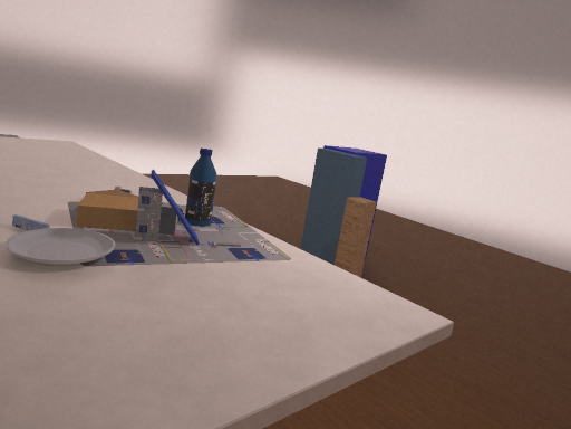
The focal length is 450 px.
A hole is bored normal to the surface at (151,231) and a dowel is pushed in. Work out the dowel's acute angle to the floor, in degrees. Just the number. 0
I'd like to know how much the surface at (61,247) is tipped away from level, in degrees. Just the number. 0
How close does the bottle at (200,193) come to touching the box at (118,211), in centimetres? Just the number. 11
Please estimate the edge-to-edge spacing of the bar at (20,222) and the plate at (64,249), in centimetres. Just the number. 1
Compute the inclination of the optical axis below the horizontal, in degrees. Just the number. 13
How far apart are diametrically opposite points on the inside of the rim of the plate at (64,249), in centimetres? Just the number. 17
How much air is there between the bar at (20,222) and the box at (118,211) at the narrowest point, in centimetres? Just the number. 8
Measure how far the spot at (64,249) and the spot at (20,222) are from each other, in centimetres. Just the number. 15
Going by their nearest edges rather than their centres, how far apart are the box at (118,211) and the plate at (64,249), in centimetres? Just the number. 7
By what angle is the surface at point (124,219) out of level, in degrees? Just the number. 90
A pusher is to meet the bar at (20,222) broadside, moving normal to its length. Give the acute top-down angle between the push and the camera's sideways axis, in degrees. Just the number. 72
